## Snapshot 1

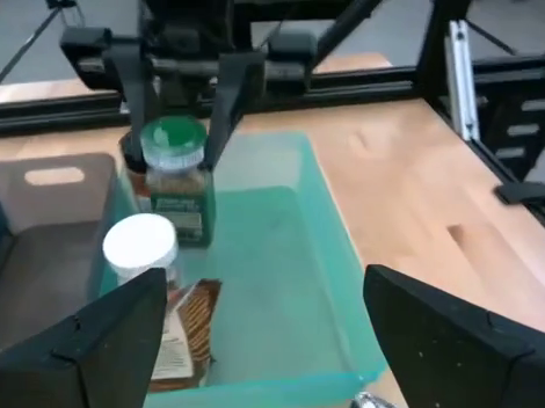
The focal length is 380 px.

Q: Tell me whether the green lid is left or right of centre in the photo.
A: left
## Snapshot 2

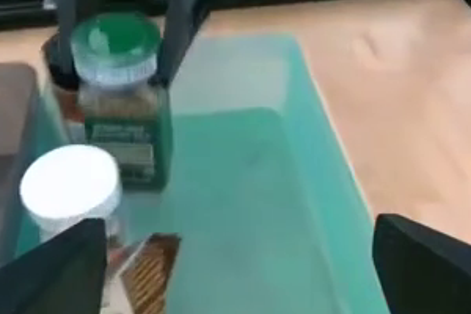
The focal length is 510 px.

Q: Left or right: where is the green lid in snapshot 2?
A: left
